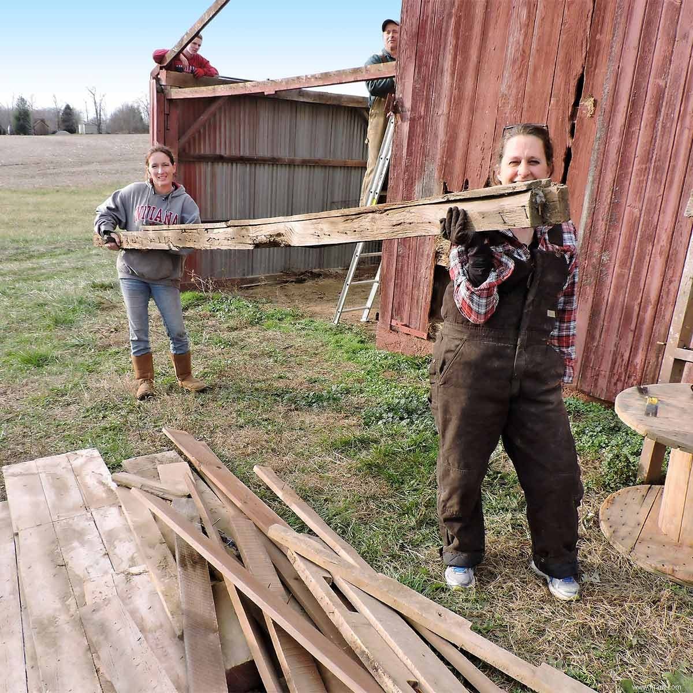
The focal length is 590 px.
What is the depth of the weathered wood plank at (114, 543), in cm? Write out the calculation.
Opposite edges: (107, 507), (134, 573)
Physical size ≈ 38.1 cm
Size in pixels = √((134 - 107)² + (573 - 507)²) = 71 px
Depth = focal length × physical size / size in pixels = 590 × 38.1 / 71 = 316.6 cm
